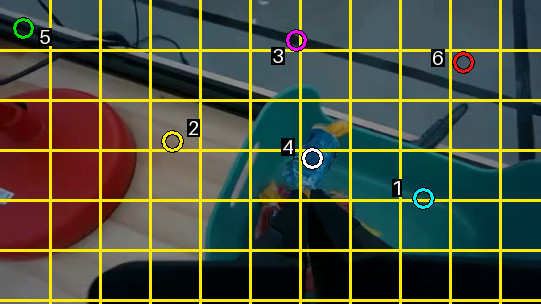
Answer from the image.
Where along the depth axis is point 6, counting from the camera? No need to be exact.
Roughly 5ft from the viewpoint.
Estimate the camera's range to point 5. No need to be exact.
Estimated at 1ft.
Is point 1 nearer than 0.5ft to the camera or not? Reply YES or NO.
NO
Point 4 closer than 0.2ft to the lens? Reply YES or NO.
NO
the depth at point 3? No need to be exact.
Close to 5ft.
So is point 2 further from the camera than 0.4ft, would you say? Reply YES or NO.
YES
